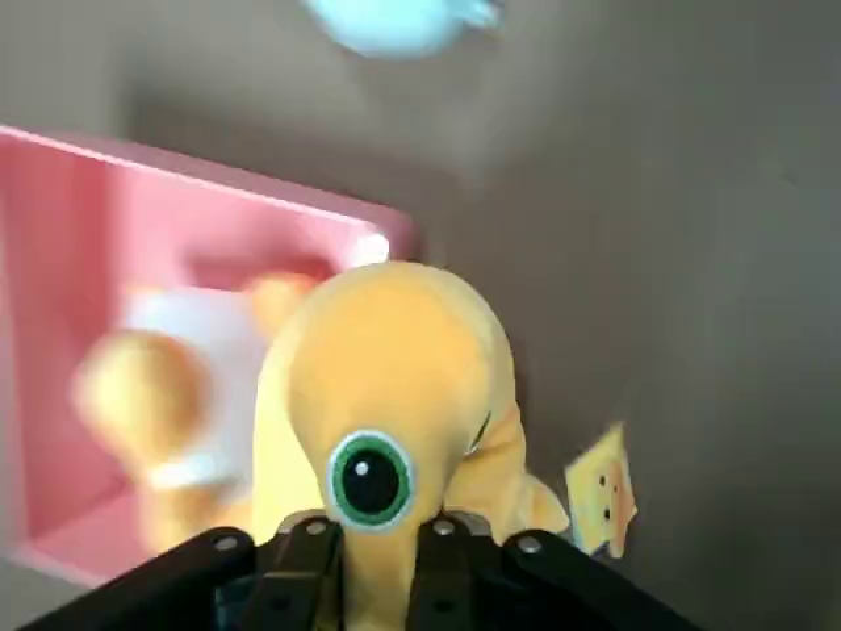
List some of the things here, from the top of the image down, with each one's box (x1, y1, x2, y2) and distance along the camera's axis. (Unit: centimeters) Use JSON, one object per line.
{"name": "pink plastic bin", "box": [0, 126, 415, 585], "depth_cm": 35.0}
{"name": "yellow cheese toy", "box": [565, 423, 637, 559], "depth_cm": 38.5}

